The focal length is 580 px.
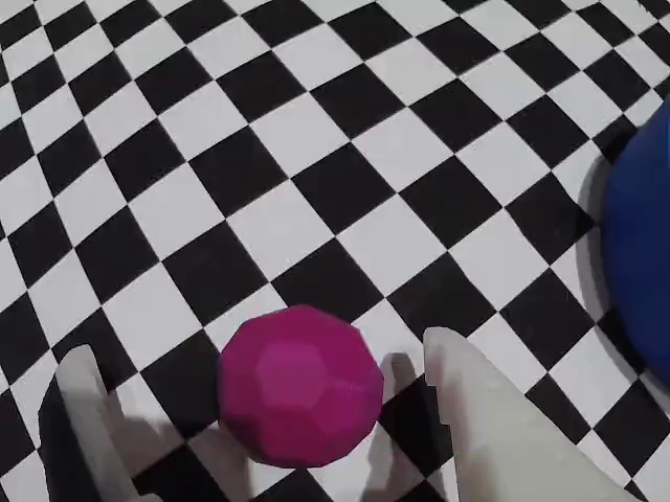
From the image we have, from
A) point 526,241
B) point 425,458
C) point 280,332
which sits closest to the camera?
point 280,332

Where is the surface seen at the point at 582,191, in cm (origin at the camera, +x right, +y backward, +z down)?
(5.9, -15.5, -1.6)

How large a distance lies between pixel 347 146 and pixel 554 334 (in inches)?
2.92

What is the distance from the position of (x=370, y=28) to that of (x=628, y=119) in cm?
8.9

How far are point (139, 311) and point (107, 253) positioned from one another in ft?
0.064

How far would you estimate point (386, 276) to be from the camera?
142mm

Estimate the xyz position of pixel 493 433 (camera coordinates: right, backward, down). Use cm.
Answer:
(1.8, -8.4, 2.9)

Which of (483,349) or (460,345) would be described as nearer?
(460,345)

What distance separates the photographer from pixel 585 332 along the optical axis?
0.141m

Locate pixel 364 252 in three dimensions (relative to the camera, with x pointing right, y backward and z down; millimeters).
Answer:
(-3, -144, 2)

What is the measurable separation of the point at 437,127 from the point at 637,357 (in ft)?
0.282

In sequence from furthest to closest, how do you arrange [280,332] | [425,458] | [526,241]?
1. [526,241]
2. [425,458]
3. [280,332]

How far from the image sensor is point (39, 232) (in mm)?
138

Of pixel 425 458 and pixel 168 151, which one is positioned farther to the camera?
pixel 168 151

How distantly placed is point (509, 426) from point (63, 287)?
0.385 feet

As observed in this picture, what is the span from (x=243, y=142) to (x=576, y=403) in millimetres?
112

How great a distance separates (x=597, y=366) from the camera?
5.41 inches

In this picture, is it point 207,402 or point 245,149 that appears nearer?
point 207,402

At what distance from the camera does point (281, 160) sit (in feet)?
0.496

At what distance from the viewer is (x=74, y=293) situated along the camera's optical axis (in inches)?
5.22

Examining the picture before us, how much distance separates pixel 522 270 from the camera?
0.145 metres

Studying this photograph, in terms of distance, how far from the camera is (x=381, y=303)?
0.457ft

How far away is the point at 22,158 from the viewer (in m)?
0.147
